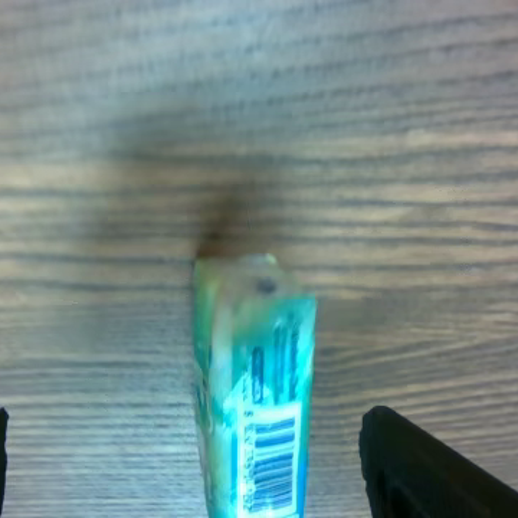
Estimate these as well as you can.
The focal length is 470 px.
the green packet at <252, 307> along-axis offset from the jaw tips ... 21 millimeters
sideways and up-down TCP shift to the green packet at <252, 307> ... 13 millimeters right, 16 millimeters up
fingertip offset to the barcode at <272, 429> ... 18 millimeters right, 12 millimeters down, 11 millimeters forward
